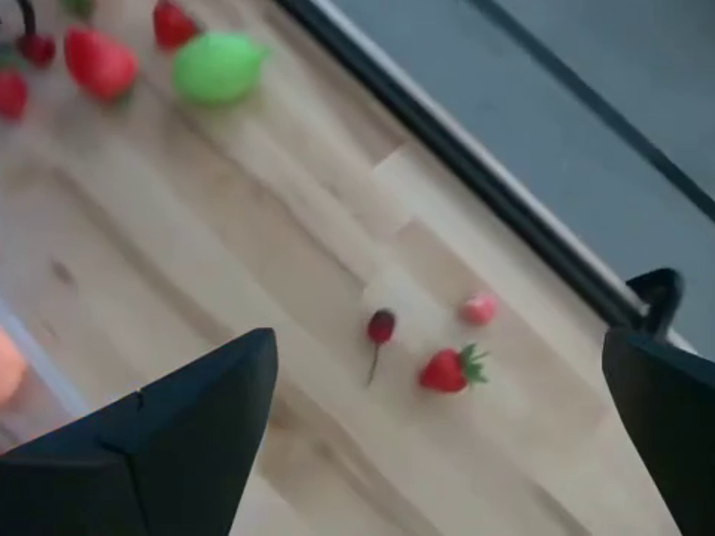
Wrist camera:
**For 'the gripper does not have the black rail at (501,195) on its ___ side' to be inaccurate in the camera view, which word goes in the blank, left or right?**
right

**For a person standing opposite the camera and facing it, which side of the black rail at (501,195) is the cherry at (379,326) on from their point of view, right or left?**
right

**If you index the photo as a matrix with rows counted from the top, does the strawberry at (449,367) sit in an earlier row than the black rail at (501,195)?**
no

